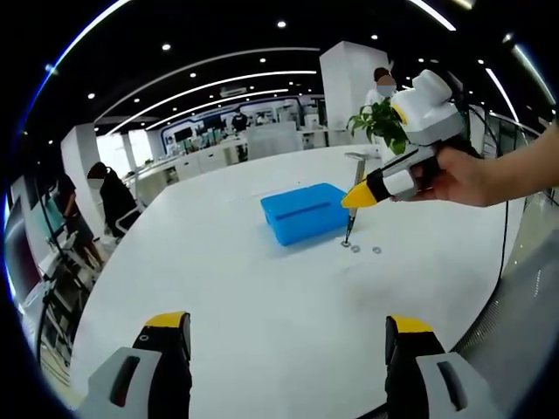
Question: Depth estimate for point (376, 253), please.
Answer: 11.4 in

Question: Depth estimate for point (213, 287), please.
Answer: 10.7 in

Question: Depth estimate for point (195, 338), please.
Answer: 7.7 in

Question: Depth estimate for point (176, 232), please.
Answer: 17.5 in

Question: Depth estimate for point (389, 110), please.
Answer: 21.6 in

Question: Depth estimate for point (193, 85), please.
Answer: 124.2 in

